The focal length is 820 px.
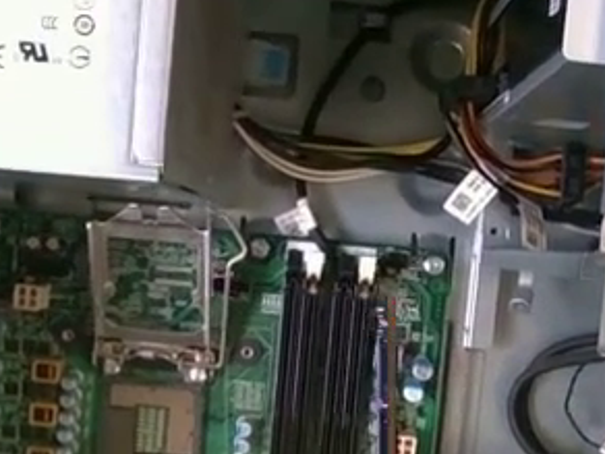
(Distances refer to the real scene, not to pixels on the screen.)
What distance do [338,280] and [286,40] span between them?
0.10m

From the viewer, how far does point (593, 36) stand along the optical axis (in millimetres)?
195

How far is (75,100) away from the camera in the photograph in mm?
199

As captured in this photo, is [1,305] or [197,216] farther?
[1,305]

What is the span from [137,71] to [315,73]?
0.16 m

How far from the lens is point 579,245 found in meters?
0.34

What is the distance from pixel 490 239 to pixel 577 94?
11.9 cm

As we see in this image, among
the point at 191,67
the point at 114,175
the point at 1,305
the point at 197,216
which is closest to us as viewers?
the point at 114,175

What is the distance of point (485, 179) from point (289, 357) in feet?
0.35

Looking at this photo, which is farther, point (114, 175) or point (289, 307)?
point (289, 307)

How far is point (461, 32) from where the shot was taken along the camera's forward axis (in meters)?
0.35

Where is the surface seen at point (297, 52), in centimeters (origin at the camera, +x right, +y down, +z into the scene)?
(-0.2, -7.2, 35.1)

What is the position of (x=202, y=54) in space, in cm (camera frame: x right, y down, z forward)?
(-2.8, -4.9, 24.0)

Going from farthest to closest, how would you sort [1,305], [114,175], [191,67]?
1. [1,305]
2. [191,67]
3. [114,175]

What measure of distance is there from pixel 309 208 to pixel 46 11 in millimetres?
161

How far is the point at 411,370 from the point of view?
0.33m

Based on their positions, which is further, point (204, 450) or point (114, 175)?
point (204, 450)

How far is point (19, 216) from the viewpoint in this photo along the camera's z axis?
344 millimetres

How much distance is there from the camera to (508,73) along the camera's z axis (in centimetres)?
26.3

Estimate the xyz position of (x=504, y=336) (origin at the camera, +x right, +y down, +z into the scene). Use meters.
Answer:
(0.088, 0.048, 0.350)

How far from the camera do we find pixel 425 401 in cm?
33.6

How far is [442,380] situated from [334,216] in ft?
0.28

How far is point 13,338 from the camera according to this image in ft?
1.12
